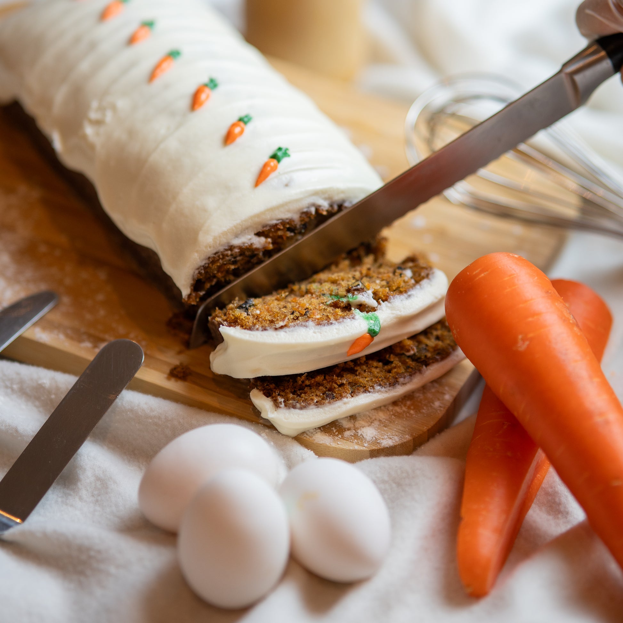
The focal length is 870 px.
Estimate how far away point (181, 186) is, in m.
0.429
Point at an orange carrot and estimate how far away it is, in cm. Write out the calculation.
Location: (509, 464)
Endpoints: (464, 584), (584, 287)
Apparent size = sqrt((584 - 464)**2 + (584 - 287)**2) = 320 px
Actual size ~ 13.8 cm
Distance from the camera = focal length * actual size / apparent size = 870 * 13.8 / 320 = 37.5 cm
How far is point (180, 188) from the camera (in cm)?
42.9
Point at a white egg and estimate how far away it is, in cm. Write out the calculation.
Location: (199, 468)
Endpoints: (138, 499), (260, 438)
Apparent size = sqrt((260 - 138)**2 + (499 - 438)**2) = 136 px
Actual size ~ 5.6 cm
Distance from the camera = focal length * actual size / apparent size = 870 * 5.6 / 136 = 35.8 cm
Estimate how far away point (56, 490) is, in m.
0.390
